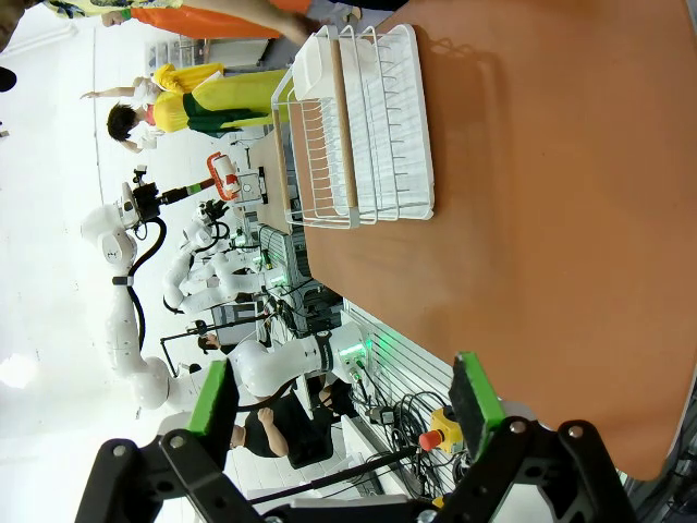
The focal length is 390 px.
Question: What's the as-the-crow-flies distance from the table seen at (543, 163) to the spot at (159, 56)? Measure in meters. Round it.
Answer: around 4.92 meters

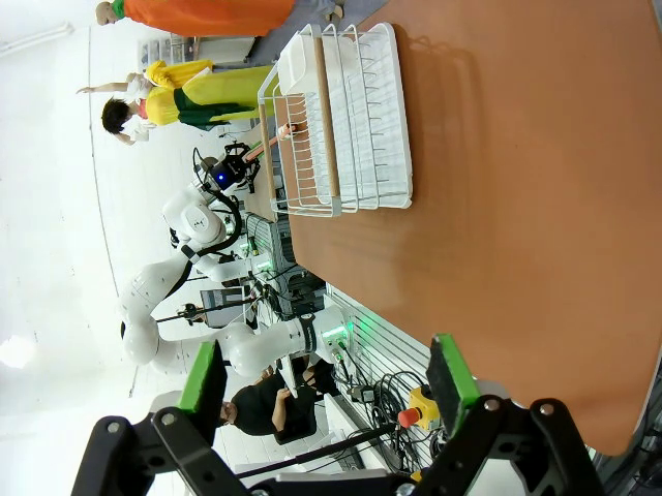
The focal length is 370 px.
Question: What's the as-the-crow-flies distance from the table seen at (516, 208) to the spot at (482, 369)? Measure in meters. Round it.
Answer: around 0.25 meters

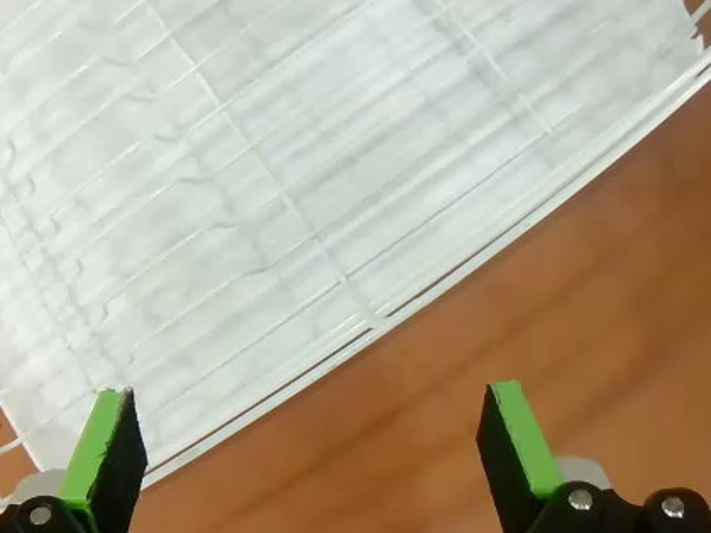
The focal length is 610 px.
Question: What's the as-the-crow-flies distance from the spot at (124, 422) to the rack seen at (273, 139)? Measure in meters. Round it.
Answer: around 0.19 meters

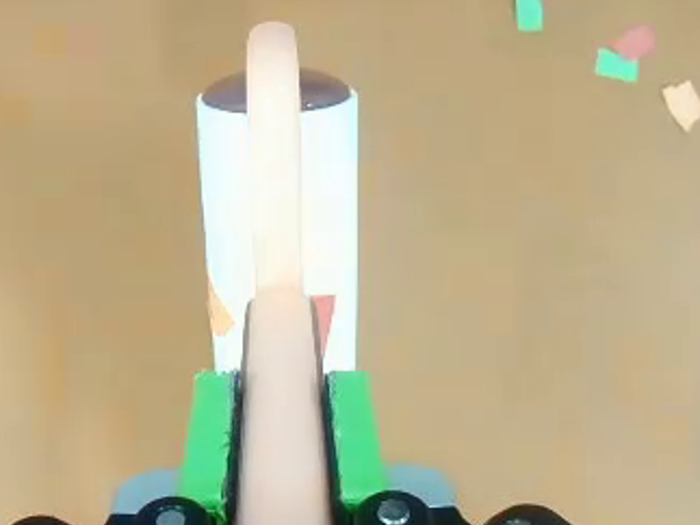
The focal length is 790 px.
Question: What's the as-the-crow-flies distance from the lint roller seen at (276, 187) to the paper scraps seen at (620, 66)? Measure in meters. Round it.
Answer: around 0.36 meters

